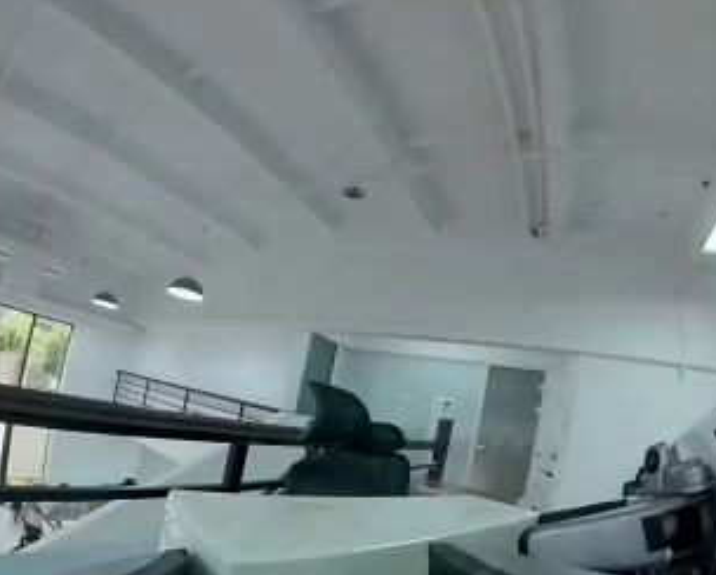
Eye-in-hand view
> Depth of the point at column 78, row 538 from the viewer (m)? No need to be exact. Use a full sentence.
Along the camera's viewing axis, the point at column 78, row 538 is 1.5m out.
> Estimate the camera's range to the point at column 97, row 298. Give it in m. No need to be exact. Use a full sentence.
Measured from the camera, the point at column 97, row 298 is 5.8m away.
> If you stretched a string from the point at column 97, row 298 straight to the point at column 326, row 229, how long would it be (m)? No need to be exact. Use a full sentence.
The 3D distance between the point at column 97, row 298 and the point at column 326, row 229 comes to 4.6m.
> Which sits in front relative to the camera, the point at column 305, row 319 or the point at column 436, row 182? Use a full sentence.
Between the point at column 305, row 319 and the point at column 436, row 182, the one more in the foreground is the point at column 436, row 182.
